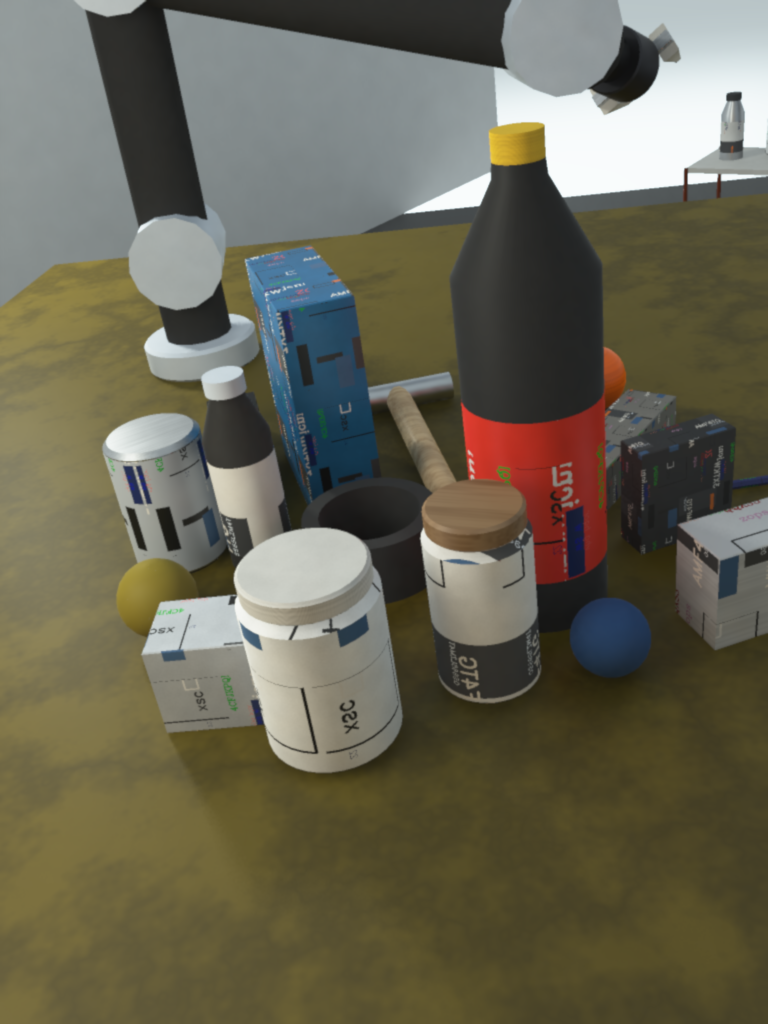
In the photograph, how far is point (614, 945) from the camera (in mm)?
452

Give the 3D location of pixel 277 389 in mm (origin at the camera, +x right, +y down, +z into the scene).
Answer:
(-91, -105, 839)

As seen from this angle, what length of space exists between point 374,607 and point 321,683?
0.050 meters

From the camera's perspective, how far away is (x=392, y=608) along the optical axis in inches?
27.38

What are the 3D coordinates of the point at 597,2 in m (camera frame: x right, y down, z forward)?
(0.181, -0.431, 0.829)

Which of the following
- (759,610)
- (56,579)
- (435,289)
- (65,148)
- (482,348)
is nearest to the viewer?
(482,348)

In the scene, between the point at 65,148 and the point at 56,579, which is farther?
the point at 65,148

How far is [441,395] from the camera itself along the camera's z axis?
3.175 ft

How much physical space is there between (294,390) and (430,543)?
0.228m

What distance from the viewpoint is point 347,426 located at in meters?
0.760

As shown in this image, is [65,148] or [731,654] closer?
[731,654]

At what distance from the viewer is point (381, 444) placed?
0.916 meters

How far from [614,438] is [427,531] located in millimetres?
292

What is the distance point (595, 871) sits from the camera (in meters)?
0.487

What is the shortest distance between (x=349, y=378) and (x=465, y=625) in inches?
10.00

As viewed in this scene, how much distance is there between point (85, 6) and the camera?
0.920 m

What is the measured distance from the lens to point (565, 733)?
1.870 feet
